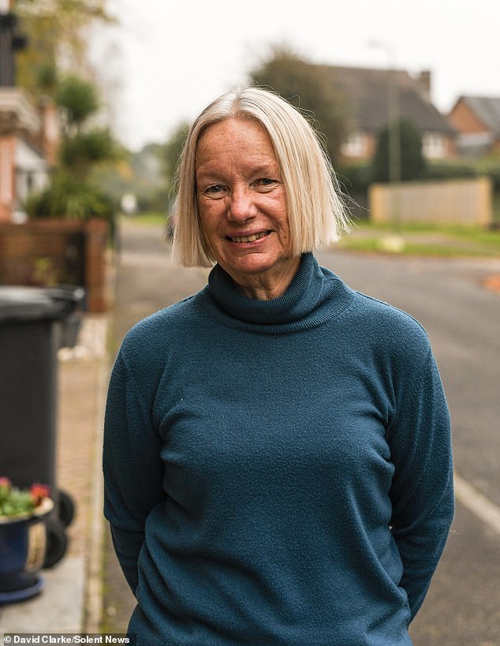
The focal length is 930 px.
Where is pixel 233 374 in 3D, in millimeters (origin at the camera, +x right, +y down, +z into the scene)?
(-35, 110, 1982)

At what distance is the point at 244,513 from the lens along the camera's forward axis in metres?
1.92

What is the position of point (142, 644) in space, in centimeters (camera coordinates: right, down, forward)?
(-23, 69, 200)

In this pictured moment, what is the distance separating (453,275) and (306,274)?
62.3ft

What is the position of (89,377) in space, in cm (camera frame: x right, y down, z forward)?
(-182, 62, 1052)

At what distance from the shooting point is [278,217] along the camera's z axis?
1.99m

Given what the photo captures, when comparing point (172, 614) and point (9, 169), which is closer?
point (172, 614)

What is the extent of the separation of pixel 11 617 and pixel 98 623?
1.33 ft

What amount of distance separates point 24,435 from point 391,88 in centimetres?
3046

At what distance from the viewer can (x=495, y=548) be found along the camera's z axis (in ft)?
17.6

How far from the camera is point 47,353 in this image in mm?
4812

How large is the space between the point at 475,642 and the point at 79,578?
200 cm

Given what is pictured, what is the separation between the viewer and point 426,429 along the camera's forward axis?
6.75ft

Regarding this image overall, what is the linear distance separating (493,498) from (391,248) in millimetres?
20475

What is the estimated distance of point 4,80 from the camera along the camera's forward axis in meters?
17.8

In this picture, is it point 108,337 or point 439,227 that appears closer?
point 108,337

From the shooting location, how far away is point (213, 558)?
76.8 inches

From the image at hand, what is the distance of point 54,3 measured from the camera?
2262 cm

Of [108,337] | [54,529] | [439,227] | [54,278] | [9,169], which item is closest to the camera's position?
[54,529]

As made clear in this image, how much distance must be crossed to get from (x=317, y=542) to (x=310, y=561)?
43 millimetres

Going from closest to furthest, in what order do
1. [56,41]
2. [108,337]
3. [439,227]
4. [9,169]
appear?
1. [108,337]
2. [9,169]
3. [56,41]
4. [439,227]

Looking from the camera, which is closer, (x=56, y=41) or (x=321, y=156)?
(x=321, y=156)

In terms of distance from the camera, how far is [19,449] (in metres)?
4.74
